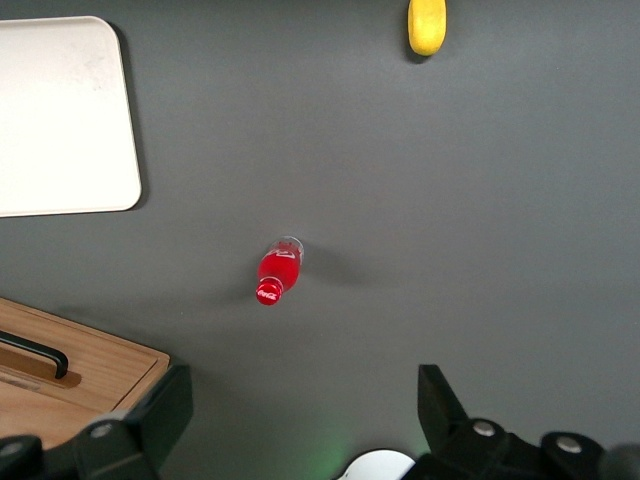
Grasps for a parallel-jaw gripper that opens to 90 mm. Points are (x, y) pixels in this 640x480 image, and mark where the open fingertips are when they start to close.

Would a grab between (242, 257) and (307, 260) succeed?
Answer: No

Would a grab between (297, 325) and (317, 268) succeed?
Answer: No

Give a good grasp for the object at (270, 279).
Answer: [[245, 270], [302, 287]]

